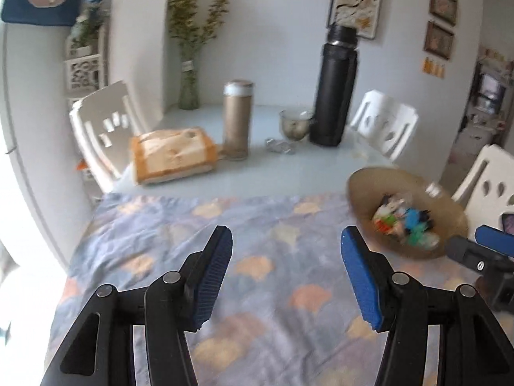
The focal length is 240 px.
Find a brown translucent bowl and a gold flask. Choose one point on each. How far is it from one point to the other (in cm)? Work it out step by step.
Brown translucent bowl: pixel (369, 181), depth ≈ 50.0 cm
Gold flask: pixel (237, 118), depth ≈ 56.8 cm
Difference across the image ≈ 33.2 cm
Depth difference = 56.8 - 50.0 = 6.8 cm
Straight-line distance = √(difference across the image² + depth difference²) = √(33.2² + 6.8²) = 33.9 cm
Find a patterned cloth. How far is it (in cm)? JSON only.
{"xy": [248, 259], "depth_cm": 34.4}
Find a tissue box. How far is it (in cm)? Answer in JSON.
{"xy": [175, 154], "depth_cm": 47.9}
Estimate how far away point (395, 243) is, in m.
0.318
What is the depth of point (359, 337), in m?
0.242
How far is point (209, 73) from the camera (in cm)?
98.1
